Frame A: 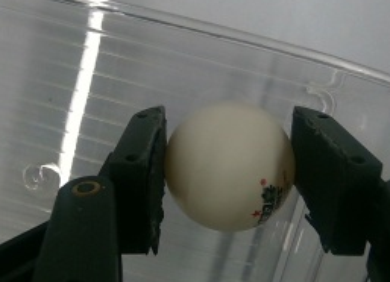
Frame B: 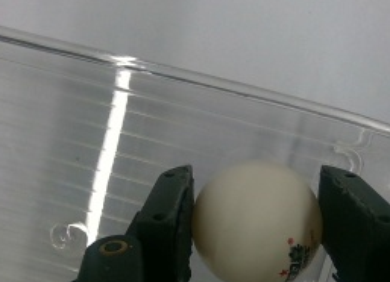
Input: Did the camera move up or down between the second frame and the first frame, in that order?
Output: Down.
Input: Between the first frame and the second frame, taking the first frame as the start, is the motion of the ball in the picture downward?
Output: Yes.
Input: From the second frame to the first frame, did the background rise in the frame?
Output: Yes.
